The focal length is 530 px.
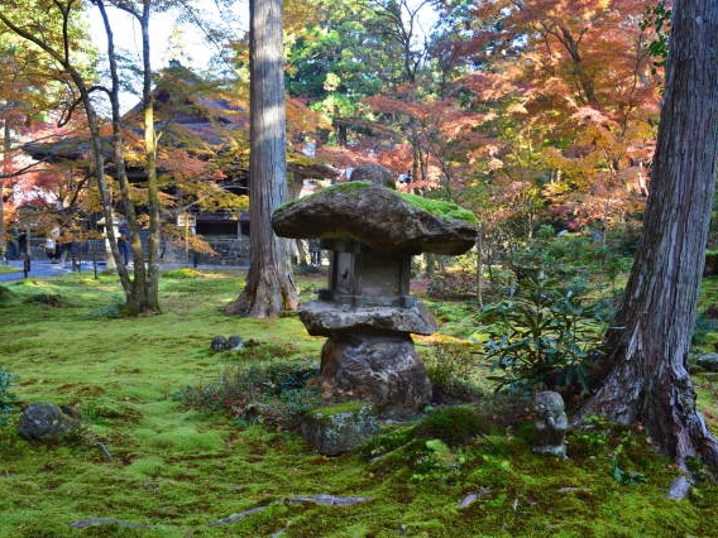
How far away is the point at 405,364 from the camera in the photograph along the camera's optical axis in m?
4.58

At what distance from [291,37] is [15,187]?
15.0m

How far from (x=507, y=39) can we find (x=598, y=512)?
13519 mm

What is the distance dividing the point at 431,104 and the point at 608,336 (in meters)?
11.5

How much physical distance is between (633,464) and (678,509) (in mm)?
360

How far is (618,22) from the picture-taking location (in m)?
12.2

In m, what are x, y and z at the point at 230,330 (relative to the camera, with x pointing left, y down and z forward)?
(1.96, 0.94, 8.02)

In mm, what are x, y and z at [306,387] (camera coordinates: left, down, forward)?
(479, 1077, 4798)

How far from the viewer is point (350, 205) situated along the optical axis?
13.6 ft

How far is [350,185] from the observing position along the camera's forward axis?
430 centimetres

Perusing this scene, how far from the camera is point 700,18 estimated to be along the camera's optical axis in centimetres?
334

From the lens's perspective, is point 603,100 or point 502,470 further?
point 603,100

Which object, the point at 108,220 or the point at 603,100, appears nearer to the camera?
the point at 108,220

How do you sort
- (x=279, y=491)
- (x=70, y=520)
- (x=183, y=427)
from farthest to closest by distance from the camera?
(x=183, y=427), (x=279, y=491), (x=70, y=520)

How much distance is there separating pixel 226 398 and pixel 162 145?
1102 cm

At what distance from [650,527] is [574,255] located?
535 inches

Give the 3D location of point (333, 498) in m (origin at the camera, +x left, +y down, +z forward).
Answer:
(0.15, 1.29, 2.97)

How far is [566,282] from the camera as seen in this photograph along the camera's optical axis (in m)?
12.3

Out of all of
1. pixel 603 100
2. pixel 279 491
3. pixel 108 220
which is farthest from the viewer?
pixel 603 100

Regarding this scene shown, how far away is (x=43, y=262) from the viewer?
23.3 meters

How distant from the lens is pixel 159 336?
298 inches

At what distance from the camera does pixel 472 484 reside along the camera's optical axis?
2979 mm

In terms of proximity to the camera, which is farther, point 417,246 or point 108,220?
point 108,220
